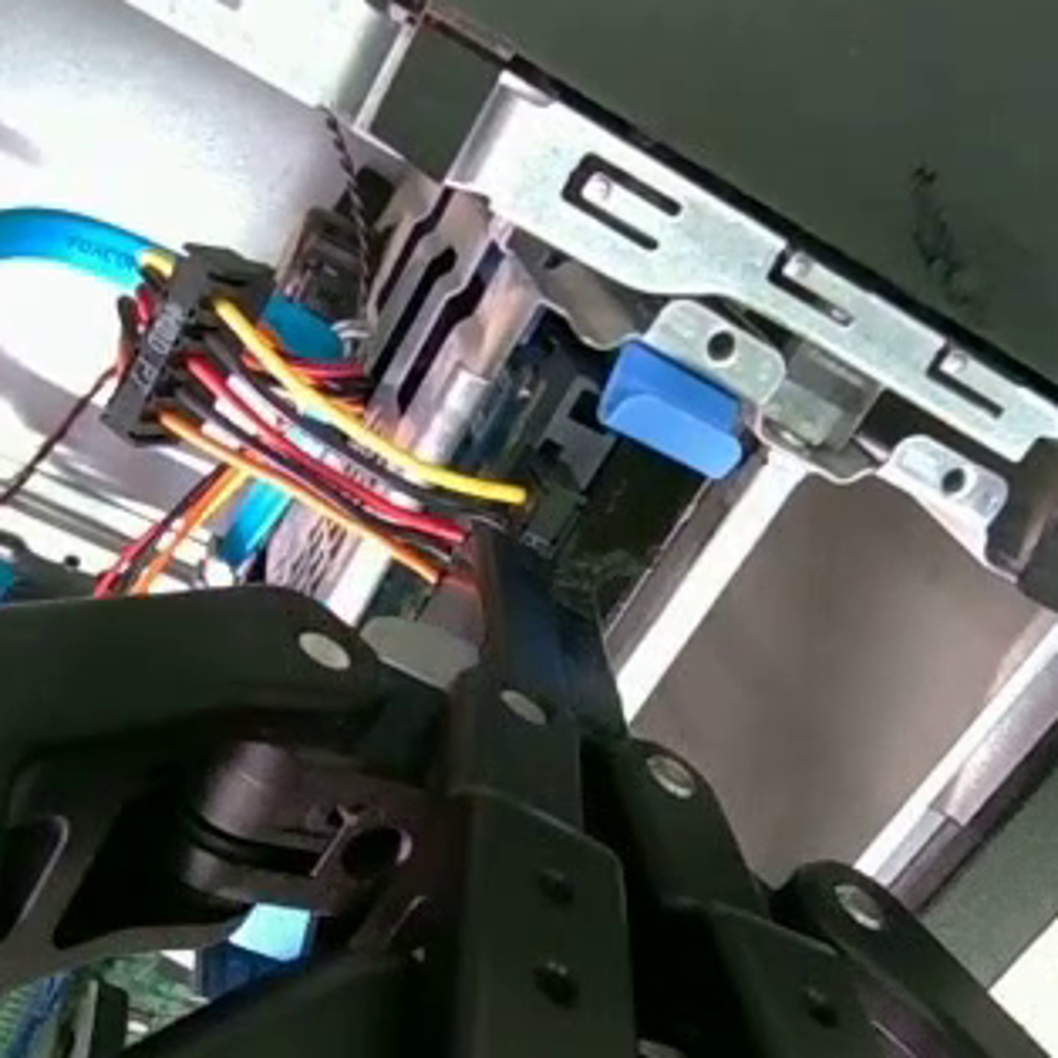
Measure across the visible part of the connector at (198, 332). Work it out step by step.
Physical size ≈ 2.5 cm
Opposite edges: (143, 444), (236, 257)
Size in the image = √((236 - 143)² + (444 - 257)²) = 209 px
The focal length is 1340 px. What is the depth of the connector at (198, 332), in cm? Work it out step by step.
Distance = focal length · physical size / size in the image = 1340 · 2.5 / 209 = 16.0 cm
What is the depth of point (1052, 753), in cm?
17.0
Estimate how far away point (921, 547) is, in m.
0.228
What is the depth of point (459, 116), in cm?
12.9
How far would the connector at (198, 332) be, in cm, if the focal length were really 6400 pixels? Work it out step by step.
Distance = focal length · physical size / size in the image = 6400 · 2.5 / 209 = 76.6 cm
